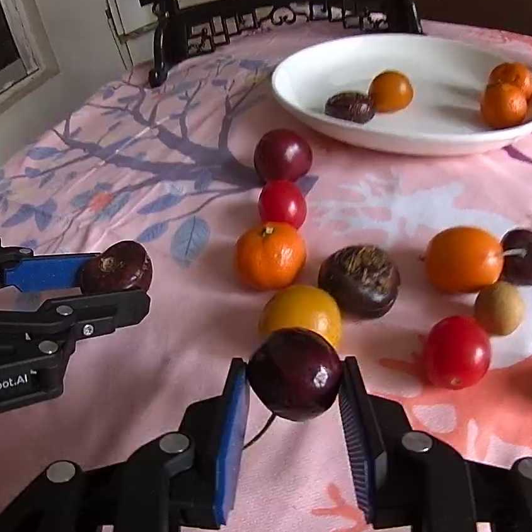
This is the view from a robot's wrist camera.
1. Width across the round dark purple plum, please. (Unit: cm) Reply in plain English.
Looks like 2.8 centimetres.
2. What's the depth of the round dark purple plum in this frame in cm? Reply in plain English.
Somewhere near 10.8 centimetres.
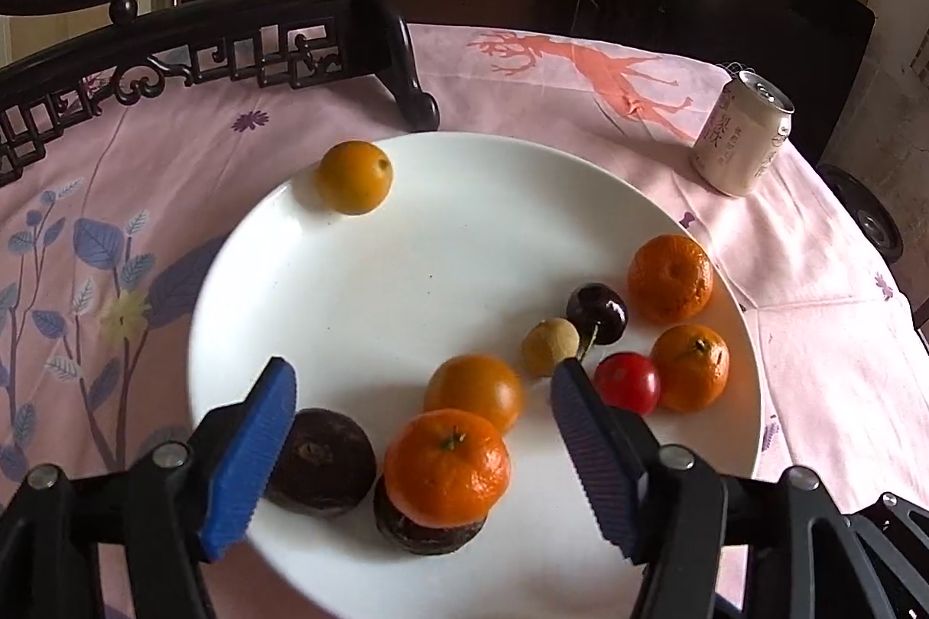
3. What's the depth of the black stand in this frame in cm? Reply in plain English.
Somewhere near 25.4 centimetres.
